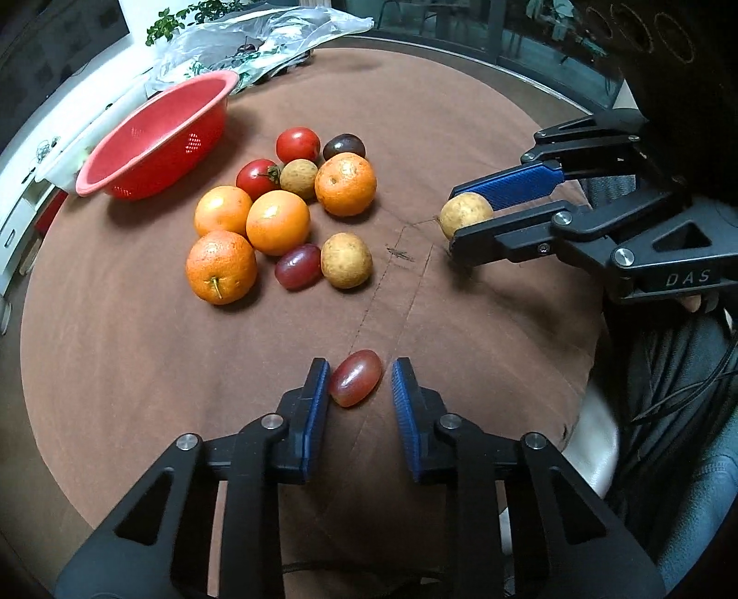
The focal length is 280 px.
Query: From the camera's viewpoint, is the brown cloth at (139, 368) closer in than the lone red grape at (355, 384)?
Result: No
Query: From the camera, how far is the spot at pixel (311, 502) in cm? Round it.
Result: Around 12 centimetres
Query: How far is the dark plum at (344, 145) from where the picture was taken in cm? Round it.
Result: Around 19 centimetres
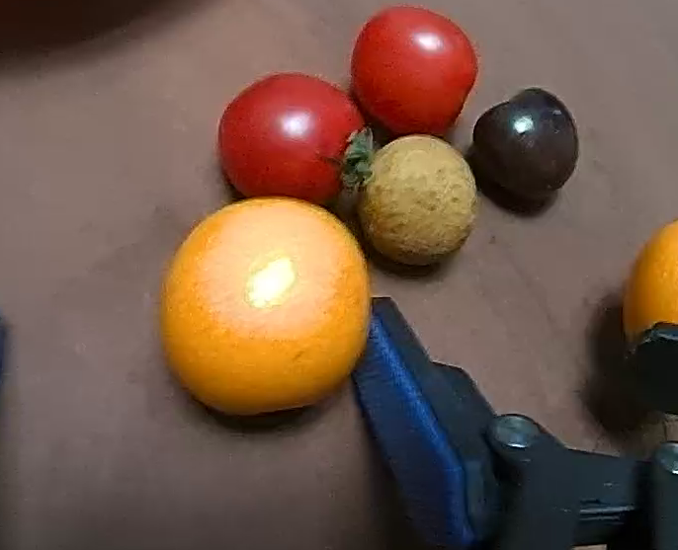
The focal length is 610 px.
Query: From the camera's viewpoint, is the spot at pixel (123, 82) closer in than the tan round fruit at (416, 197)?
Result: No
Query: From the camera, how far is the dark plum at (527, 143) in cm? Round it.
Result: Around 16 centimetres
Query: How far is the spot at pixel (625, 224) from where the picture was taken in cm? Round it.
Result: Around 20 centimetres
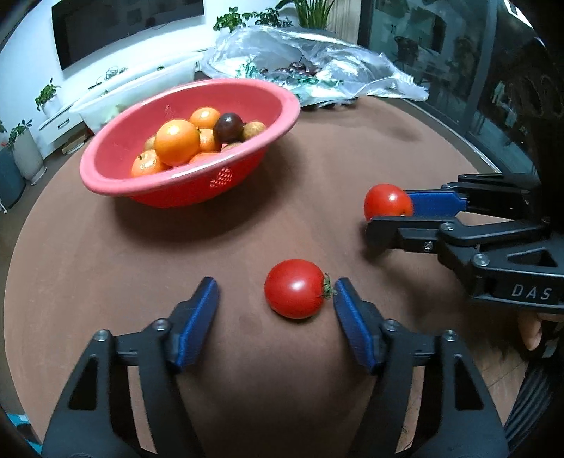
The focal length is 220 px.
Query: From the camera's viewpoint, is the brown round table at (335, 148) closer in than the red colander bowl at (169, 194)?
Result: No
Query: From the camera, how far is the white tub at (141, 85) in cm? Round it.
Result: Around 19 centimetres
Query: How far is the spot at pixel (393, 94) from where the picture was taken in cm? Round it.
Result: Around 23 centimetres
